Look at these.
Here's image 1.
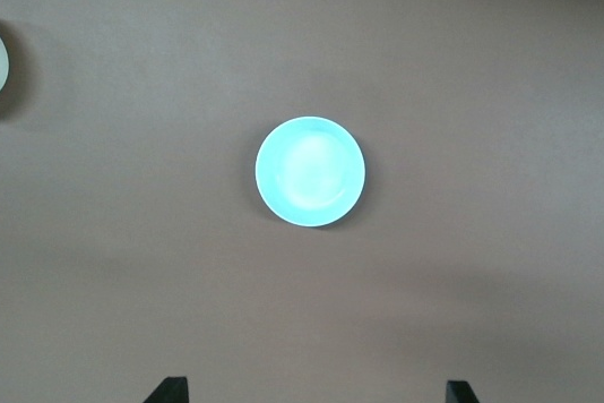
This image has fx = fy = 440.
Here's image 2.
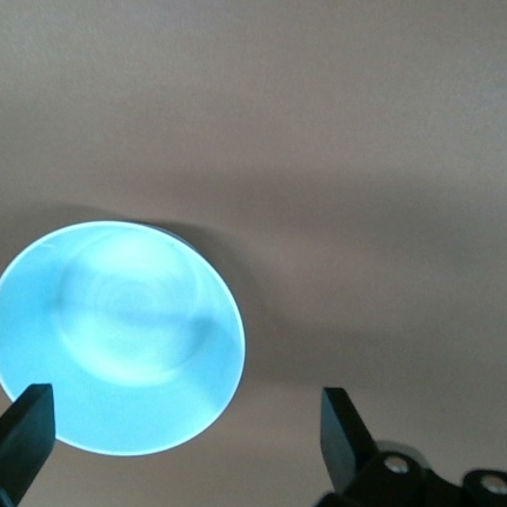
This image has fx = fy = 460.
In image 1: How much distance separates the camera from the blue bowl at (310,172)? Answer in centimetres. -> 51.8 cm
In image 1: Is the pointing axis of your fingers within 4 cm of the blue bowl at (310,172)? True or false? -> false
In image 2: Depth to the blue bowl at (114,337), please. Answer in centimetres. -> 25.1 cm
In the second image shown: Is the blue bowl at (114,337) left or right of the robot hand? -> left
